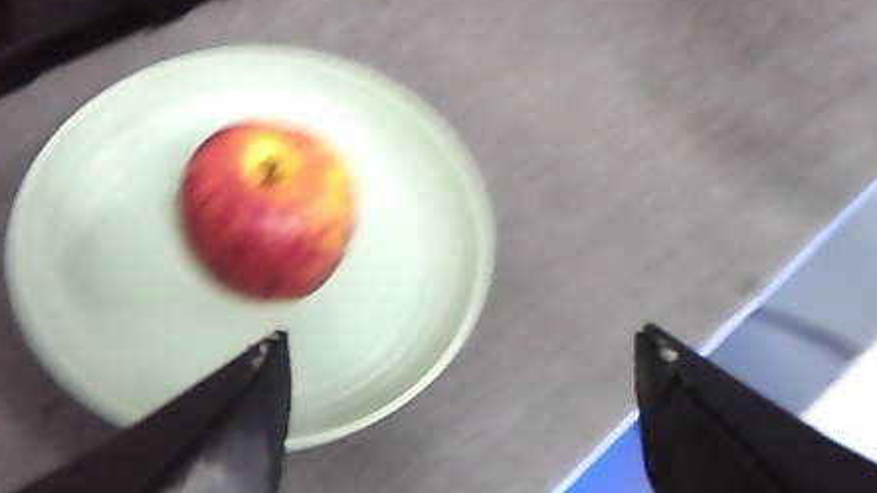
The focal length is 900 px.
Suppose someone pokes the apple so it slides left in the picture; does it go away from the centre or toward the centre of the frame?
away from the centre
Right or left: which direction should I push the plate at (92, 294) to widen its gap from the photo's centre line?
left
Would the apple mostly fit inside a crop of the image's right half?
no
